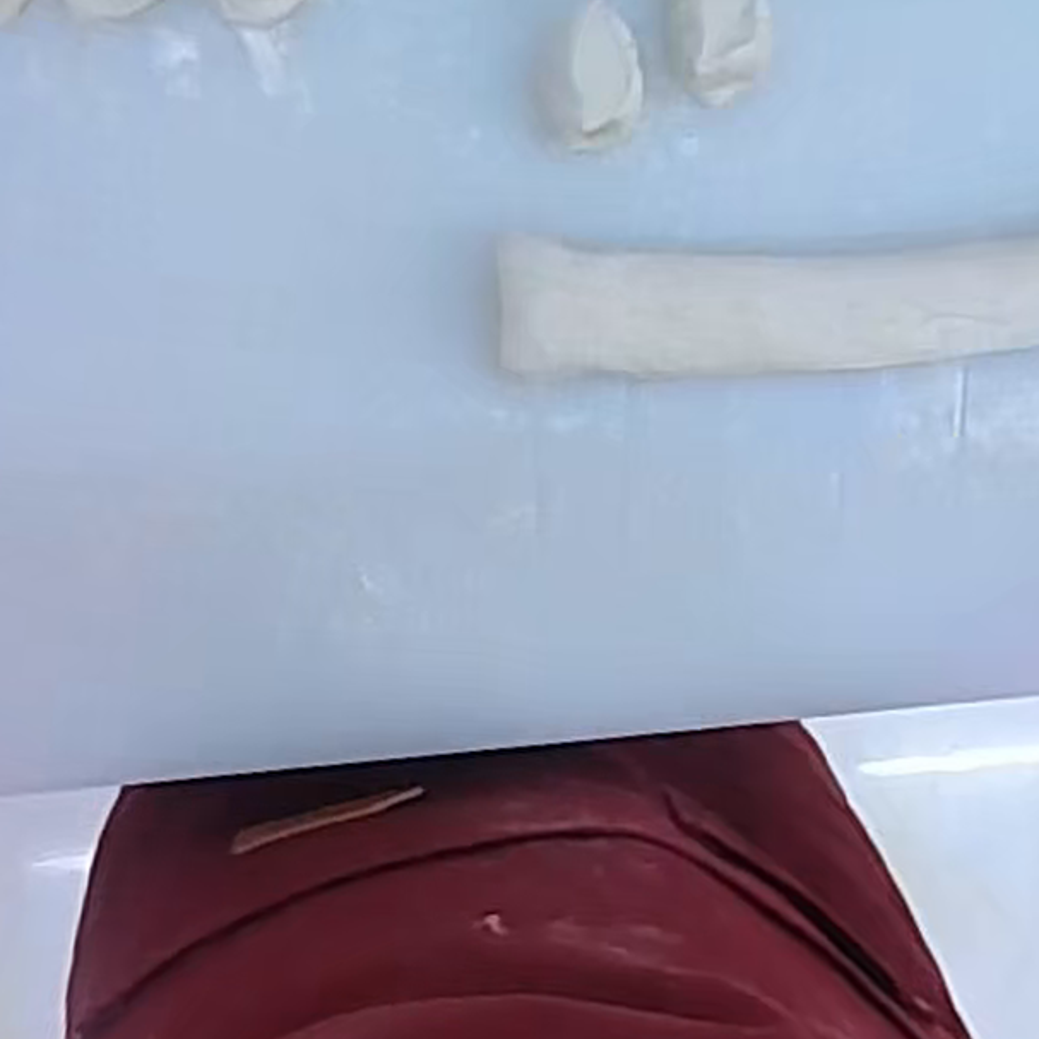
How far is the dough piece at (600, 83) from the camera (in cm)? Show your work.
Opposite edges: (594, 0), (594, 145)
True size ≈ 4.7 cm
Size in pixels = 145 − 0 = 145 px
Focal length ≈ 1280 px
Distance from the camera = focal length × true size / size in pixels = 1280 × 4.7 / 145 = 41.5 cm
